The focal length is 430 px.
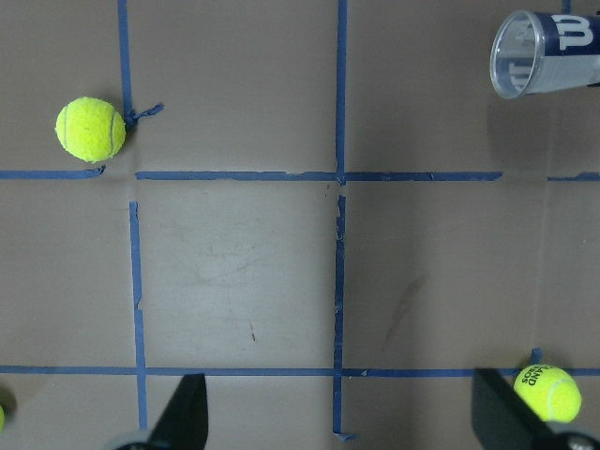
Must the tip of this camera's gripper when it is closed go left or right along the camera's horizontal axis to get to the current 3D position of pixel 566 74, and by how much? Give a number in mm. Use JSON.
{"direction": "right", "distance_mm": 218}

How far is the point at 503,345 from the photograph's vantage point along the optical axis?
0.53 meters

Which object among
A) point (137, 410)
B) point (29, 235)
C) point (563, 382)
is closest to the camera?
point (563, 382)

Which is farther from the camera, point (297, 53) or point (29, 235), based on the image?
point (29, 235)

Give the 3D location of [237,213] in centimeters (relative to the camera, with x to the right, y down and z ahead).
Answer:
(-7.7, -1.3, 50.5)

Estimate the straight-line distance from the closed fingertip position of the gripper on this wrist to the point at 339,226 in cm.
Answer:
35.2

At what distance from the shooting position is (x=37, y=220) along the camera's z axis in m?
0.51

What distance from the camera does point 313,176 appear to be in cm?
49.8

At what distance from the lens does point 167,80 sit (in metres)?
0.48

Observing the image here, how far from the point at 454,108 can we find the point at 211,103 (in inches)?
10.72

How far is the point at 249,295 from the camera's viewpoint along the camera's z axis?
51.9 cm

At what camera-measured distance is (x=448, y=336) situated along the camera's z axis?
1.726 ft

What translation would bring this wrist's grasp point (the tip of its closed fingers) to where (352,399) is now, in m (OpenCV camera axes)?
(0.048, 0.160, 0.378)

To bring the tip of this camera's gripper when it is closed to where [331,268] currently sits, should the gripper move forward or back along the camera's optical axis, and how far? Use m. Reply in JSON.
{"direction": "forward", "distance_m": 0.354}

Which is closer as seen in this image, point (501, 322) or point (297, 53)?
point (297, 53)

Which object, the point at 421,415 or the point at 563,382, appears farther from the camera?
the point at 421,415

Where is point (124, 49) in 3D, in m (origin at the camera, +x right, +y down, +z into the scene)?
(-0.198, -0.193, 0.477)

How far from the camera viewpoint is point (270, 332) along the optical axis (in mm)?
526

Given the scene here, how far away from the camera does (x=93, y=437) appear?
547 mm

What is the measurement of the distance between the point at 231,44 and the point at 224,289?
0.28m

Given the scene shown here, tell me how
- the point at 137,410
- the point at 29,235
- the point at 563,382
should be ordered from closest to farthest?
1. the point at 563,382
2. the point at 29,235
3. the point at 137,410

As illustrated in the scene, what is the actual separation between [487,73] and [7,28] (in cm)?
53.1

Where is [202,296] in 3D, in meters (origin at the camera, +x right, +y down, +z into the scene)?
(-0.121, 0.087, 0.519)

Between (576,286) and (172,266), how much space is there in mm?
481

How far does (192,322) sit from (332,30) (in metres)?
0.37

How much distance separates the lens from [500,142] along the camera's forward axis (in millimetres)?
492

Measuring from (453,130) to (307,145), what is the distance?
0.17 metres
